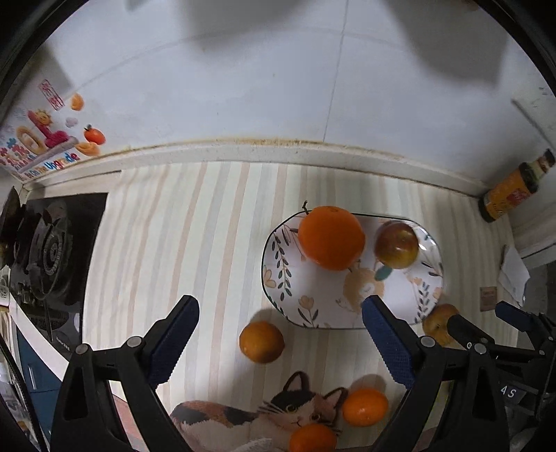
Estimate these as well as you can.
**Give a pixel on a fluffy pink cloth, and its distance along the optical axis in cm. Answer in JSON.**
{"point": null, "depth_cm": null}

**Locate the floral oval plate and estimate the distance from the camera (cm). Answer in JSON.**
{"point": [323, 306], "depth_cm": 26.5}

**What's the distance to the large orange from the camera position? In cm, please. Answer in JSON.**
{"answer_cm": 22.6}

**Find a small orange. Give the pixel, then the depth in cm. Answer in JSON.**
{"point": [261, 342], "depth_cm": 21.5}

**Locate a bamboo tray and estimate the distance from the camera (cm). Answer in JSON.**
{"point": null, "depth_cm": null}

